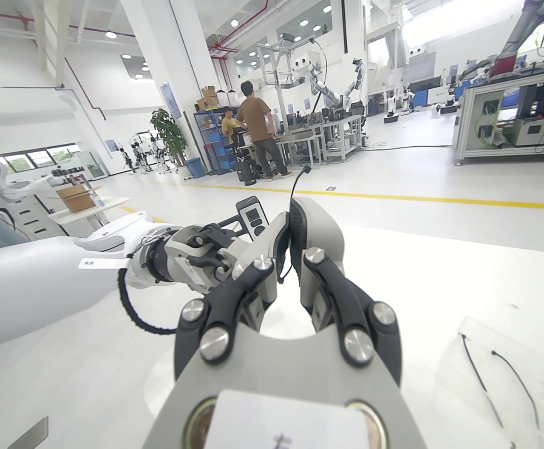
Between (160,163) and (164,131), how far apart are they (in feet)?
4.230

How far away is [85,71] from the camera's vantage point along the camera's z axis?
4.856 metres

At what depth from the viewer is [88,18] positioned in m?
4.290

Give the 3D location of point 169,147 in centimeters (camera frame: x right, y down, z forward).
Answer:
(-314.7, -166.2, 501.2)

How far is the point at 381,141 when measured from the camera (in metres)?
4.569

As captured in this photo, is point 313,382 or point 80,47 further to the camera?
point 80,47

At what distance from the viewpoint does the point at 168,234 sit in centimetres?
23.0

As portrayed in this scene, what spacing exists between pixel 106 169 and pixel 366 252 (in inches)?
294.99

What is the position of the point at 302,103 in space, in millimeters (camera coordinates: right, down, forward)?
(340, -2513, 4475)

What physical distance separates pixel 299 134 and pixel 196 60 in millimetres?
3037

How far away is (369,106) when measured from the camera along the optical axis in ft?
19.045

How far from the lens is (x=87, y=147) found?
5.156 metres

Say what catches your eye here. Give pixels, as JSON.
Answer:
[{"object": "black zip tie", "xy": [296, 183]}]

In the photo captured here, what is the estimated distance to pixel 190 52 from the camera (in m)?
4.309

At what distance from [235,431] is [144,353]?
500mm

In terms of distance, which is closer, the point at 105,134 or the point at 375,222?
the point at 375,222

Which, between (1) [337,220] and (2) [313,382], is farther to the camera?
(1) [337,220]

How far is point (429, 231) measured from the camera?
1557 mm
